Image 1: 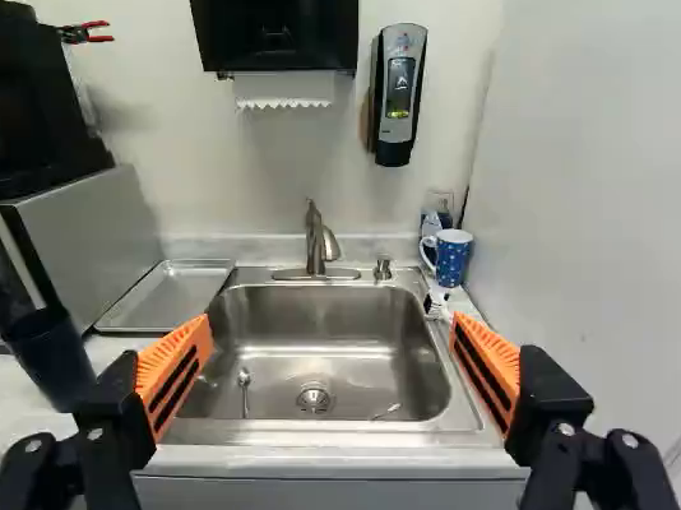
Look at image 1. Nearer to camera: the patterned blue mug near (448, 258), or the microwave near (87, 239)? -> The microwave.
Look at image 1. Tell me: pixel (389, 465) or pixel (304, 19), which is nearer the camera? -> Pixel (389, 465).
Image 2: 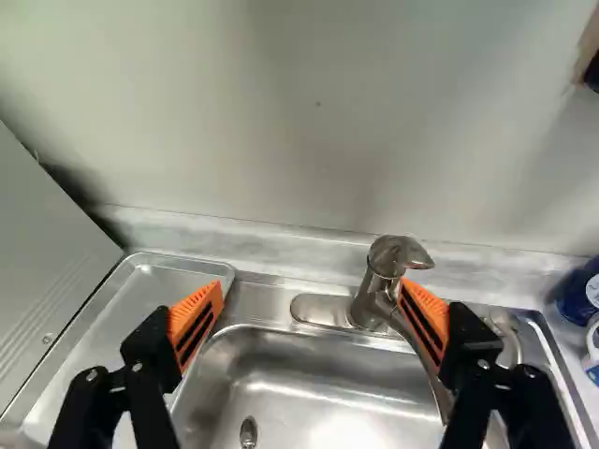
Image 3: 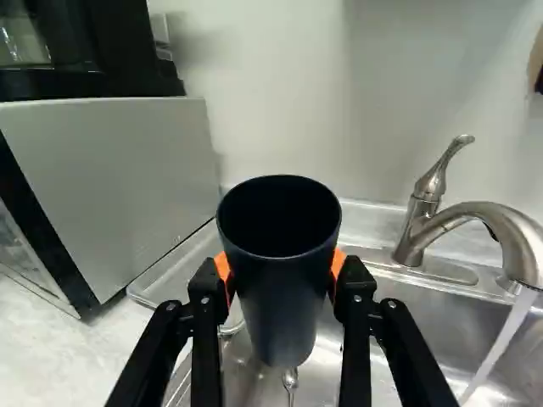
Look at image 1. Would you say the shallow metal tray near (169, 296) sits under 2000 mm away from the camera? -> Yes.
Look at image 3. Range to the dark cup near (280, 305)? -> 120 mm.
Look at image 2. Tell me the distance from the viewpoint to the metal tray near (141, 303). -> 414 mm.
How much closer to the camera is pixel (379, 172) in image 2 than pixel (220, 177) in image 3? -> 327 mm.
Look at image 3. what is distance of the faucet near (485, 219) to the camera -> 230 mm.
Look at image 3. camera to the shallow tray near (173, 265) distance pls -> 436 mm.
